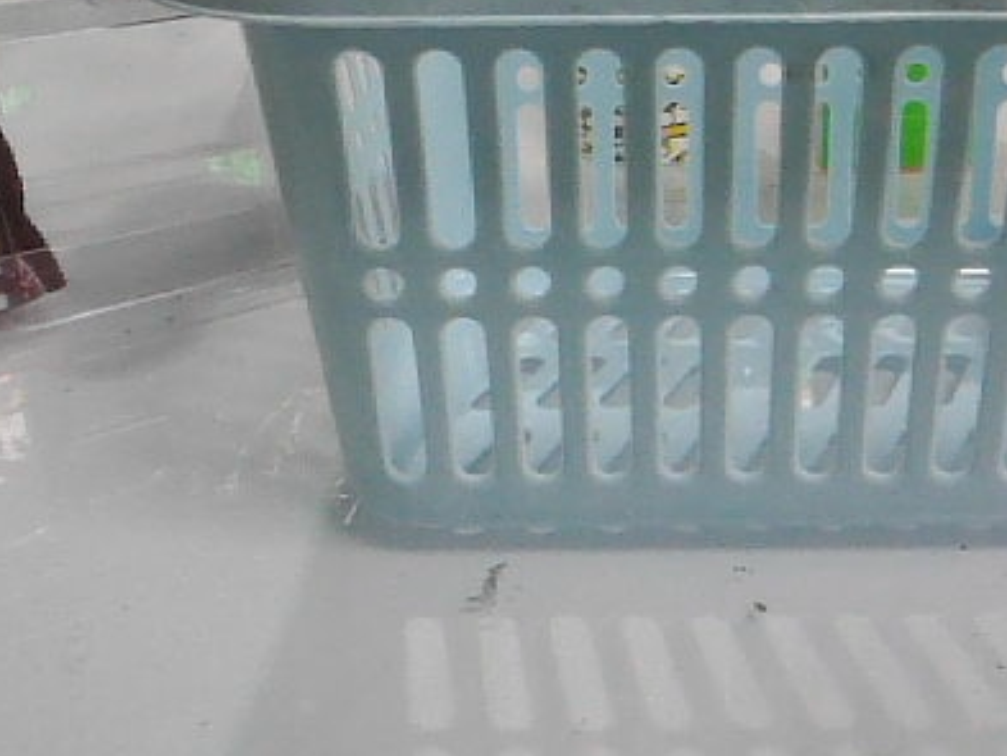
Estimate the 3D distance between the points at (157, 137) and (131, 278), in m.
0.193
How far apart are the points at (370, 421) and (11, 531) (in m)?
0.124
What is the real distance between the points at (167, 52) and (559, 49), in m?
0.638
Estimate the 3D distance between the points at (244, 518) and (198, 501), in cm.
2.0
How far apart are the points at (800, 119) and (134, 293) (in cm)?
33.9
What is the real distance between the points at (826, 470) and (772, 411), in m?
0.025
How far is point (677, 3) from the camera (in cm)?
27.2
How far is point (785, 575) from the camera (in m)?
0.360
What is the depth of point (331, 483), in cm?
39.9
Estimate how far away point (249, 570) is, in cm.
36.1
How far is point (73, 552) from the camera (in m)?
0.369
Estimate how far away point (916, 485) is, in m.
0.355
